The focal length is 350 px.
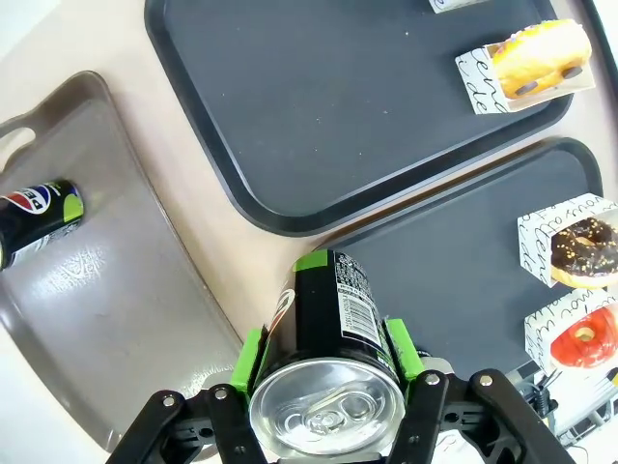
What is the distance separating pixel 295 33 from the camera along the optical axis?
233 mm

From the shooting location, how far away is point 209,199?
0.28 meters

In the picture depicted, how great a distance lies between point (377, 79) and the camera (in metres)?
0.25

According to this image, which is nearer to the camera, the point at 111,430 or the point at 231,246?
the point at 231,246

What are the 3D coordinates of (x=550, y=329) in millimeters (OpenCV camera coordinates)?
(245, 83, 300)

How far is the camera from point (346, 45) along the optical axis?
0.24m

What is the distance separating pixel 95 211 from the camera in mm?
271

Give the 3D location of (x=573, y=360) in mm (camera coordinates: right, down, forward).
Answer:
(261, 112, 274)

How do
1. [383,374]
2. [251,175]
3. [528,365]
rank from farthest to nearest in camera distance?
[528,365] → [251,175] → [383,374]

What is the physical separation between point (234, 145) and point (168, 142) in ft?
0.18

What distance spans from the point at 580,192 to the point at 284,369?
0.35 metres

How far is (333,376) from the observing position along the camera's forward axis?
3.96 inches

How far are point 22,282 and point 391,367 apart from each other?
15.71 inches

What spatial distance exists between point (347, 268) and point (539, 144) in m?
0.24

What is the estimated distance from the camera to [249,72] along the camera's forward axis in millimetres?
242

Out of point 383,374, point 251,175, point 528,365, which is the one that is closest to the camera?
point 383,374

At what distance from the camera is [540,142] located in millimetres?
270

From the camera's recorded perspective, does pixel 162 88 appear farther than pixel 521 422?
Yes

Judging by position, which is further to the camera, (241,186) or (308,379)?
(241,186)

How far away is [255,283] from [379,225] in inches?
4.69

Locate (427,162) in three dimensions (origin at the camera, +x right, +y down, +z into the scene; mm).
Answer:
(92, -72, 273)

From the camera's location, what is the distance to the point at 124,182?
0.869 ft

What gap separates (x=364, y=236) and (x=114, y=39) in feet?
0.91
